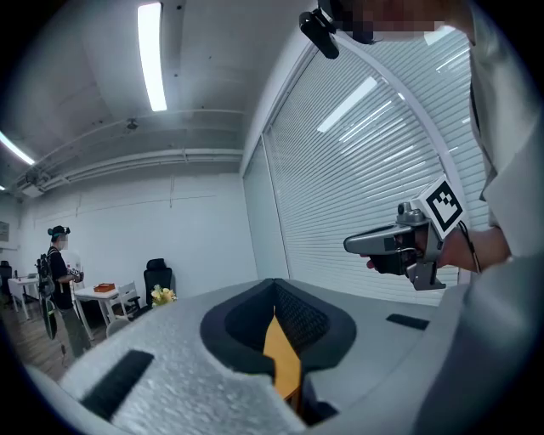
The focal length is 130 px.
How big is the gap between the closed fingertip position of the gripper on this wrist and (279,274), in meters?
1.341

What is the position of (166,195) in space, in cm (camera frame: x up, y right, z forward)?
(38.0, -195.7, 193.5)

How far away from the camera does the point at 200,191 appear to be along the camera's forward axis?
7.179ft

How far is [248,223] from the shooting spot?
2.293m

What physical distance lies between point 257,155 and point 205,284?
2202 mm

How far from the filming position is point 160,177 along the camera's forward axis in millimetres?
1938

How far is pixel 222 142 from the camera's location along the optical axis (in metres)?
2.341

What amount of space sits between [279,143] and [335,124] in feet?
2.023

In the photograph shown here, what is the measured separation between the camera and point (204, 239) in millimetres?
2043

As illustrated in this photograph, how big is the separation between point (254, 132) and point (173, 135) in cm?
170.5

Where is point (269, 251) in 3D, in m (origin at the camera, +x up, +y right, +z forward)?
(-0.422, -0.040, 1.493)

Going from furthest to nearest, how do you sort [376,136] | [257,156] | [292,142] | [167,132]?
1. [167,132]
2. [257,156]
3. [292,142]
4. [376,136]

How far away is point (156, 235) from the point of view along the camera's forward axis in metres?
1.755

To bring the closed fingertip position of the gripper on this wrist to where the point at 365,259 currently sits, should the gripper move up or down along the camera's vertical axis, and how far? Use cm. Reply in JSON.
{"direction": "down", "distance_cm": 15.1}

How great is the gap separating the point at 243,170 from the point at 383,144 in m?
2.109

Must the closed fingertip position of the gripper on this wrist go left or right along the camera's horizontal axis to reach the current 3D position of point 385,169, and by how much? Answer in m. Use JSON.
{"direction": "right", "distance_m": 0.447}

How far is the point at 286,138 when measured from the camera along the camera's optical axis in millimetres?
976

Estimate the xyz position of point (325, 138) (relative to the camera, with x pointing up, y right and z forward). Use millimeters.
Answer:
(453, 301, 651)

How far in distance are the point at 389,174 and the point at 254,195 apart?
1.574m

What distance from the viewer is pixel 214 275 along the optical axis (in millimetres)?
1972

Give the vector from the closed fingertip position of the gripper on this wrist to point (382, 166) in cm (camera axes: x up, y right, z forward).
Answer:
(25.8, 44.2, 30.4)

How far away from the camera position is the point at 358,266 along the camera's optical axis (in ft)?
1.799

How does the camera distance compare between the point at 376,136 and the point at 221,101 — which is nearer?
the point at 376,136

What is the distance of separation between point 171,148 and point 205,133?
2.346 feet

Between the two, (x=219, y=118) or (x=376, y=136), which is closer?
(x=376, y=136)

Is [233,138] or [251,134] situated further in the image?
[233,138]

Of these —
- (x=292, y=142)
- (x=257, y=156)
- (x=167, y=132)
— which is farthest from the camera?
(x=167, y=132)
